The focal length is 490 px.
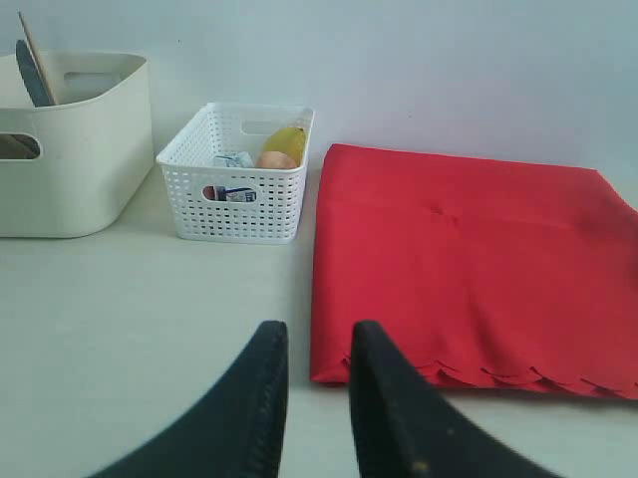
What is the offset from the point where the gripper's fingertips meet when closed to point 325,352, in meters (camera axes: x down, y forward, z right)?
(0.062, 0.235, 0.005)

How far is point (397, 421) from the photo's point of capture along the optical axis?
7.5cm

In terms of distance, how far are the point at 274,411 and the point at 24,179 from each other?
0.469 m

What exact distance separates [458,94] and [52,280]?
1.661 ft

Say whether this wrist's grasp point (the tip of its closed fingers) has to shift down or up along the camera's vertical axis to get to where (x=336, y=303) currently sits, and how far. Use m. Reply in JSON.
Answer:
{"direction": "down", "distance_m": 0.036}

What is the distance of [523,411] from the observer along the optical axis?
0.344 meters

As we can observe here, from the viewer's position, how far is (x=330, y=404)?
0.340 metres

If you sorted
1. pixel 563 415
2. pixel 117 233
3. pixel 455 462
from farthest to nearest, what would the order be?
pixel 117 233, pixel 563 415, pixel 455 462

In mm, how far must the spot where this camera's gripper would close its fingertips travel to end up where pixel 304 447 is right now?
220

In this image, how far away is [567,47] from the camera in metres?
0.590

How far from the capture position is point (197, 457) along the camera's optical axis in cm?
6.4

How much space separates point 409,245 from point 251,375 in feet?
1.395

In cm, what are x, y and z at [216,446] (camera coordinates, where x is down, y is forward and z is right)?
(3.1, 6.7, -1.4)

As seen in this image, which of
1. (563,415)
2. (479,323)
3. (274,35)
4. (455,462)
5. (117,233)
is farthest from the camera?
(274,35)

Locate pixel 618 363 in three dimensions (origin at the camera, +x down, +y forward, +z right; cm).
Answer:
(10.6, 36.5, 22.2)

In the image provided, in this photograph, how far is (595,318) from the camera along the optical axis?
41.2cm

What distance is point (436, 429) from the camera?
73mm

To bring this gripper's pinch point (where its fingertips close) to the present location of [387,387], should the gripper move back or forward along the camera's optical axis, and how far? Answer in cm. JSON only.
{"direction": "back", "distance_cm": 3.5}

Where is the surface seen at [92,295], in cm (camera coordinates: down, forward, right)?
(6.6, 43.5, -19.7)

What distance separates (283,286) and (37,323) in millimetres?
204

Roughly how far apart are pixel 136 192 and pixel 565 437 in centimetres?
50.8

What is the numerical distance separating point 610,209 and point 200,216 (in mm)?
451

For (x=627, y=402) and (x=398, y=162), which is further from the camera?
(x=398, y=162)

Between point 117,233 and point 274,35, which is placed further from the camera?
point 274,35

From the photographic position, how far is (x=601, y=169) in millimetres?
672

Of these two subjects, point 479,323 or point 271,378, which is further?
point 479,323

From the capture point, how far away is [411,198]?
1.919 ft
